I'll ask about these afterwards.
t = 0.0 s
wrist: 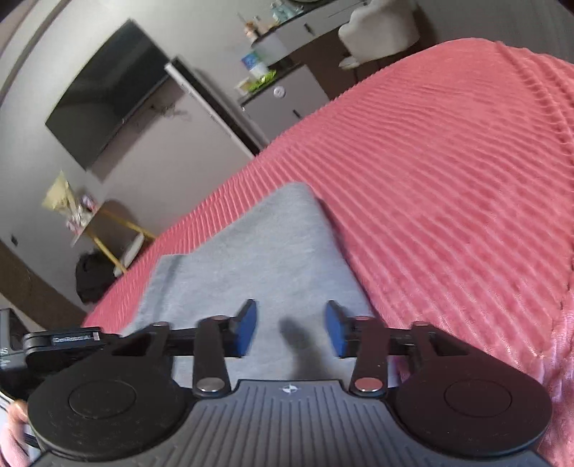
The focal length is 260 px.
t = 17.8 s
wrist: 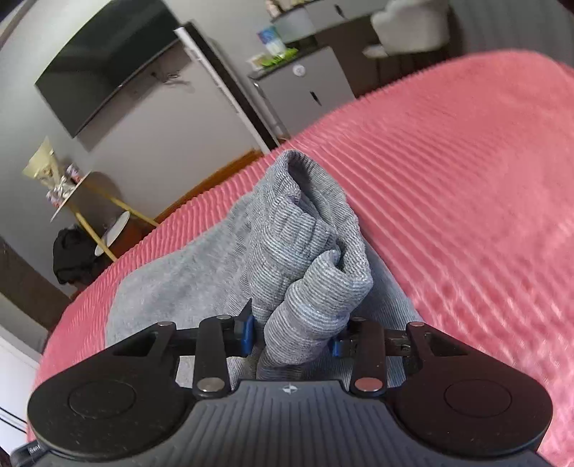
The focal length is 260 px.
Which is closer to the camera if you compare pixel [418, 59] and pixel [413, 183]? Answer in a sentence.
Pixel [413, 183] is nearer.
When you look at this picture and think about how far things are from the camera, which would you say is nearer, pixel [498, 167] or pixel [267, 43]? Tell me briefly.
Should be pixel [498, 167].
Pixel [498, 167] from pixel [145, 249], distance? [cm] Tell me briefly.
~54.4 cm
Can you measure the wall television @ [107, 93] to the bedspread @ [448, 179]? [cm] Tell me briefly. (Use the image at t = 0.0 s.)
Around 189.3 cm, point to point.
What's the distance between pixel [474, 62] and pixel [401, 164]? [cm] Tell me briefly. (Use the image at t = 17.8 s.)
About 34.0 cm apart.
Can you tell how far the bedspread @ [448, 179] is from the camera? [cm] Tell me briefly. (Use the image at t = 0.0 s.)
Somewhere near 22.3 cm.
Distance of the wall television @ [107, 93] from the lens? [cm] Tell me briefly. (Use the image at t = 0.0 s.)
123.7 cm or so.
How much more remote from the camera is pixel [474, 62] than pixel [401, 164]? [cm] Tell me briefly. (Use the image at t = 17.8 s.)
Around 5.1 cm, I think.
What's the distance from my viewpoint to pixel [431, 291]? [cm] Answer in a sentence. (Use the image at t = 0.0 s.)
Pixel [431, 291] sits about 17.2 cm away.
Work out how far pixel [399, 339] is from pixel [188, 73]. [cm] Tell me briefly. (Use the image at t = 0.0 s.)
Roughly 158.0 cm in a straight line.
